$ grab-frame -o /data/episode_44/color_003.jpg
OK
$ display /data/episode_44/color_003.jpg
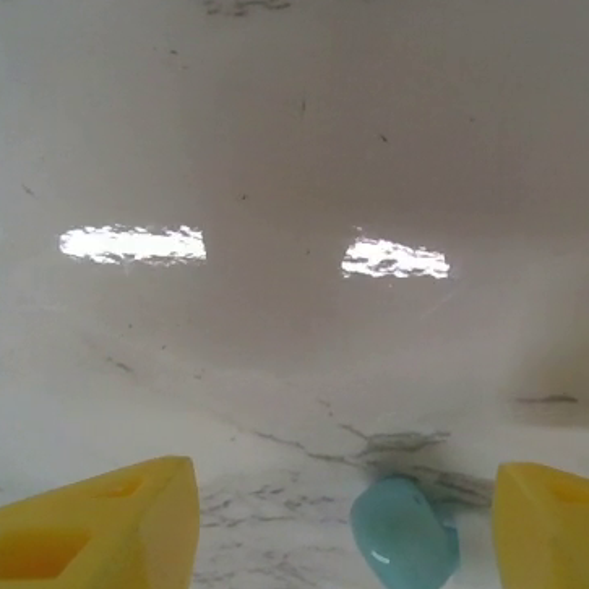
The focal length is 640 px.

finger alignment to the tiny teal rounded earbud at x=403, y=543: Right: 10 millimeters, then down: 18 millimeters.
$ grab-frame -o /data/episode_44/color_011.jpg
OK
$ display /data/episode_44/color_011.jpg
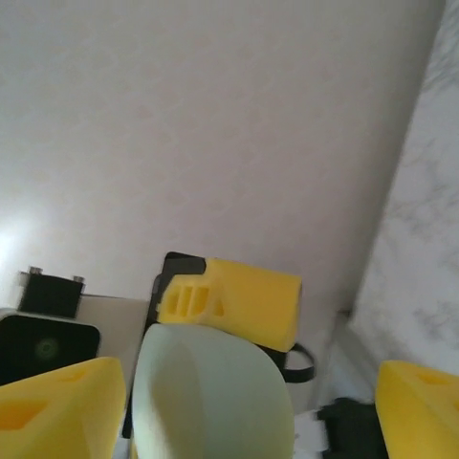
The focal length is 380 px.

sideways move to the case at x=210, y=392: Left: 8 millimeters.
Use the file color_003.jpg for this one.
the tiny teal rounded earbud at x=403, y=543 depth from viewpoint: 105 millimeters.
